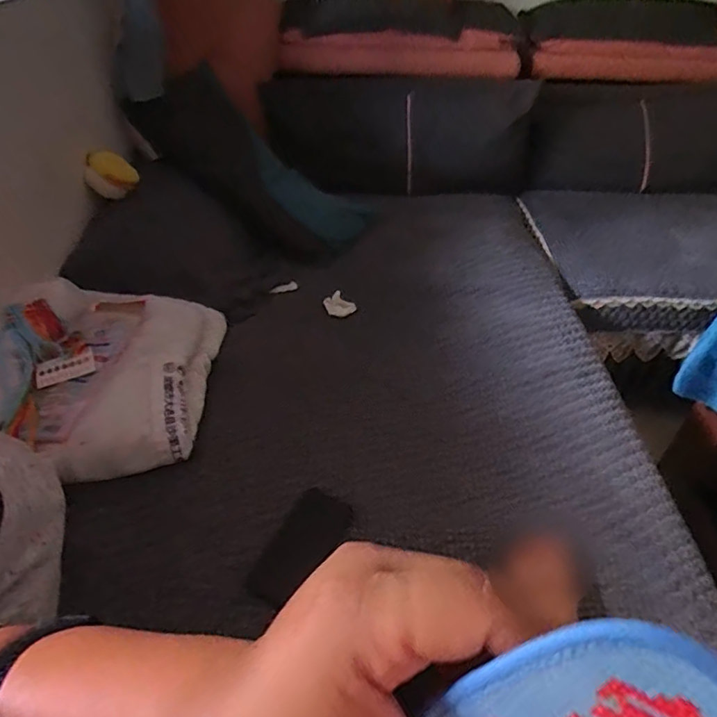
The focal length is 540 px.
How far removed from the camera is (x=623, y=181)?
1.913 m

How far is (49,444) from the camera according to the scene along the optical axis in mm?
771

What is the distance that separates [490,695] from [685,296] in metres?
1.446

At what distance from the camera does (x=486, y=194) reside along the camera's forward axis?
1772mm

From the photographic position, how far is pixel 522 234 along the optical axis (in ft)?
5.094

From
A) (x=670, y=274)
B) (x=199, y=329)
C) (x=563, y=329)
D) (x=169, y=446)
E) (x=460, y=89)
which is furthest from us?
(x=460, y=89)

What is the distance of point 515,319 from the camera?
1.145 metres

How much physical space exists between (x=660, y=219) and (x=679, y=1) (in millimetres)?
800

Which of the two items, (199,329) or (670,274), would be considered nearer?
(199,329)

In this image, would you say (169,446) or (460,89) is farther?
(460,89)

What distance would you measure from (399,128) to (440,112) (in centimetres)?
13.1

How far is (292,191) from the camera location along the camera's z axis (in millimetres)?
1396

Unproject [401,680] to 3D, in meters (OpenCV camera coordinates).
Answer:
(0.012, 0.088, 0.147)

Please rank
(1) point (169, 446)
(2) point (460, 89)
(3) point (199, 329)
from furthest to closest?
(2) point (460, 89), (3) point (199, 329), (1) point (169, 446)

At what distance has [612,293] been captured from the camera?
1.347 m

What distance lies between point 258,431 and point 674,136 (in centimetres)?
180.5

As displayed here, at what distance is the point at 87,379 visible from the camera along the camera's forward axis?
0.841 metres

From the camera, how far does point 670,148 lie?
186.2cm

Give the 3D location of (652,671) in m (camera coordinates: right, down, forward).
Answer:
(0.065, 0.070, 0.120)

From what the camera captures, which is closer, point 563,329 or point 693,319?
point 563,329

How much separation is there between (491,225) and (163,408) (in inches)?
43.89

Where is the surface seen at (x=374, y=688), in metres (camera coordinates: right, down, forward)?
(0.004, 0.088, 0.145)

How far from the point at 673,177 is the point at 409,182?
1.005m
